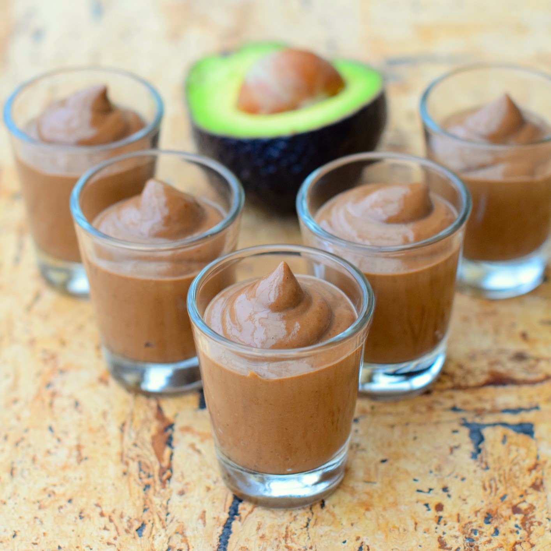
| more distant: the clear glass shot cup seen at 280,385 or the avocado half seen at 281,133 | the avocado half |
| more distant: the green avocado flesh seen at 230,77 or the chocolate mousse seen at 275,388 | the green avocado flesh |
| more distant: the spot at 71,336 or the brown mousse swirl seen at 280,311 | the spot at 71,336 |
